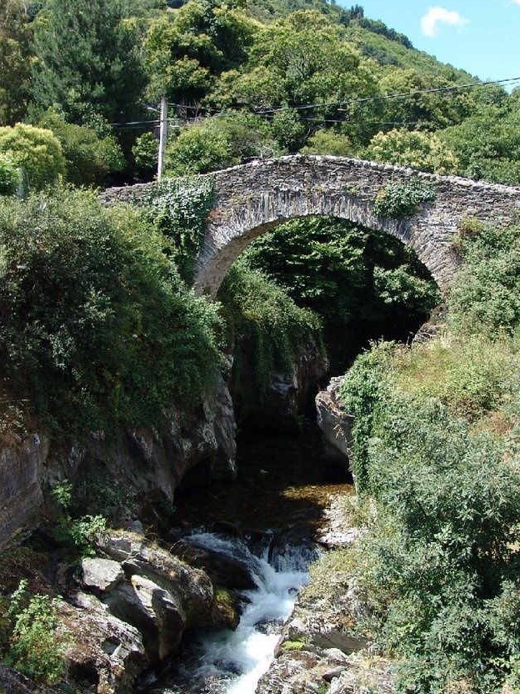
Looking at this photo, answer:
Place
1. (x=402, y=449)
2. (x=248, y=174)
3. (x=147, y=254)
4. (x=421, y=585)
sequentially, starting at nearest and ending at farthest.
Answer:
(x=421, y=585)
(x=402, y=449)
(x=147, y=254)
(x=248, y=174)

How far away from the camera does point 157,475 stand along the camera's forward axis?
11846 mm

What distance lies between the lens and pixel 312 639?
8212mm

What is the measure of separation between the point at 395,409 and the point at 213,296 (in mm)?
8437

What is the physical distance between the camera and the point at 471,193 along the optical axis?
12.9m

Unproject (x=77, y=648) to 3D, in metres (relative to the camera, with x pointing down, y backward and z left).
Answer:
(3.34, -7.61, 2.02)

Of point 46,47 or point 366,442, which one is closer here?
point 366,442

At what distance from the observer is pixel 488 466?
6.39 meters

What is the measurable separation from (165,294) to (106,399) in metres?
2.58

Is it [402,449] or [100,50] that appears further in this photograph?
[100,50]

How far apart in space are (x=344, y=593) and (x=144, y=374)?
502cm

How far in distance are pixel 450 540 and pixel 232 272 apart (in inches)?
501

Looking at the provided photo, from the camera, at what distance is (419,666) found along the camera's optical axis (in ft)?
20.7

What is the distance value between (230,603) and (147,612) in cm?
197

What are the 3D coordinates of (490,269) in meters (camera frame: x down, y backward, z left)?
(-1.45, -12.45, -4.28)

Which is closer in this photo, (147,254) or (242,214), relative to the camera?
(147,254)

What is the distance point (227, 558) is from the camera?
445 inches

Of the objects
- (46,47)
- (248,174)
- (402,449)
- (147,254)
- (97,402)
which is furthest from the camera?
(46,47)

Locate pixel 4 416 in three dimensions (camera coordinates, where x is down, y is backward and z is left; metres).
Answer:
(0.91, -9.01, 3.36)

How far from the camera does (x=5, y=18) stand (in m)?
24.7

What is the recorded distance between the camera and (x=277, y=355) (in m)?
18.0

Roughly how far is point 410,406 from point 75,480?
5.02m

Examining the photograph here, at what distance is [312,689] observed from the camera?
7.60 m
